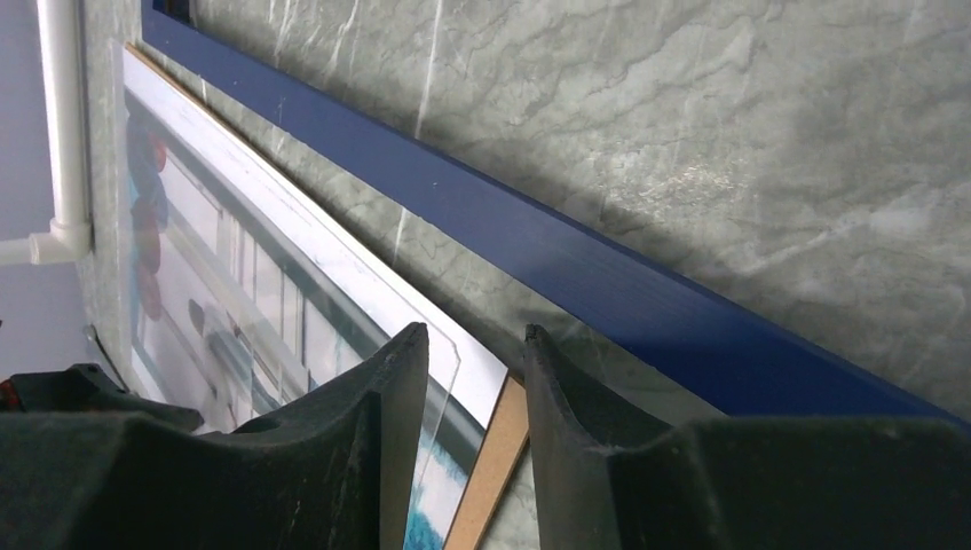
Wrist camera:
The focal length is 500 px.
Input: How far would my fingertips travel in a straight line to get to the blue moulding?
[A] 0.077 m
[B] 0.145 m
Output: A
